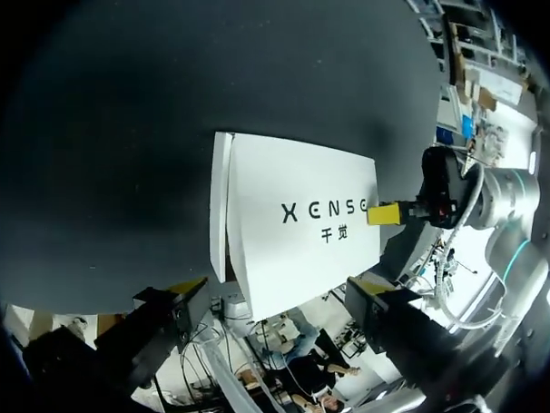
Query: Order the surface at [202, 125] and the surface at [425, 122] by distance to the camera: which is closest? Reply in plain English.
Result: The surface at [202, 125] is nearer.
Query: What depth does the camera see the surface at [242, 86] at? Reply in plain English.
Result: Depth: 14.8 cm.
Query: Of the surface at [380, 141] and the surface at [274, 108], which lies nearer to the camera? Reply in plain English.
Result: the surface at [274, 108]
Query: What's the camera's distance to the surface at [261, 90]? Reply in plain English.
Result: Approximately 15.8 cm.
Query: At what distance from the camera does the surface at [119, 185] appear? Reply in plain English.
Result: Depth: 12.4 cm.
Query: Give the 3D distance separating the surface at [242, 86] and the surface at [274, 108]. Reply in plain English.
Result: They're about 4.0 cm apart.
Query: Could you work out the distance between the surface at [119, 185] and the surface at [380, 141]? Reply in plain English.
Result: roughly 37.1 cm
